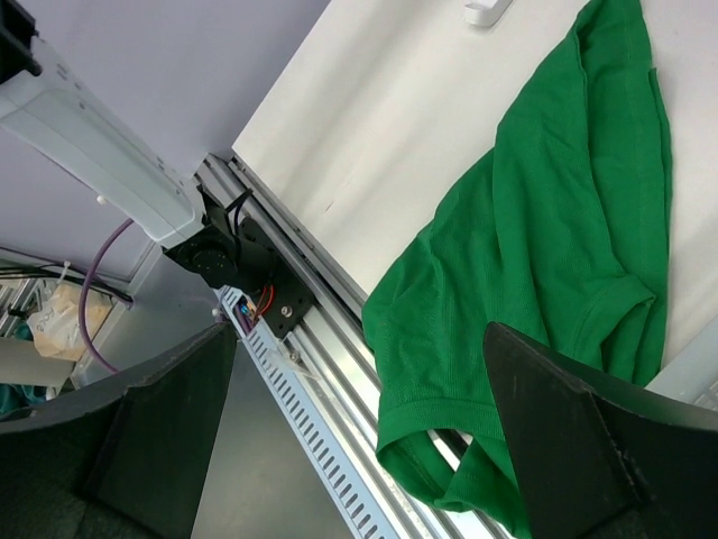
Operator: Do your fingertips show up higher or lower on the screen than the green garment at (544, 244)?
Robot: lower
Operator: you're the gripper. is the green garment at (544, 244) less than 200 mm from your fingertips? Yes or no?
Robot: no
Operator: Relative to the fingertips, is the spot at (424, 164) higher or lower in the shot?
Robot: higher
